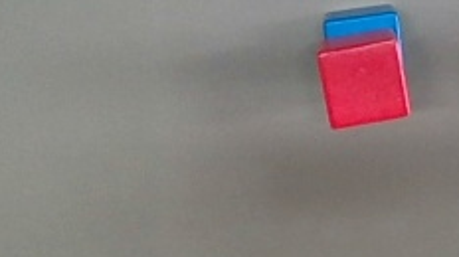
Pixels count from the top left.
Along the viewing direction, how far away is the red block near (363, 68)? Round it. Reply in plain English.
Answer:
Close to 18 inches.
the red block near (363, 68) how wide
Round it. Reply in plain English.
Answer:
Best guess: 2 inches.
